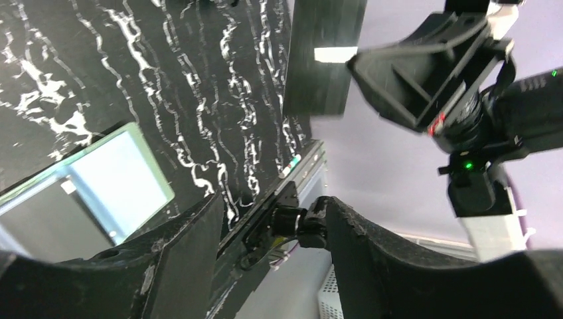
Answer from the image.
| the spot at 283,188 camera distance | 0.602 metres |
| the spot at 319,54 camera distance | 0.195 metres |
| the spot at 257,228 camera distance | 0.522 metres |
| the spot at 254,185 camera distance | 0.518 metres |
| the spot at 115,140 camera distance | 0.285 metres |
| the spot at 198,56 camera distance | 0.387 metres |
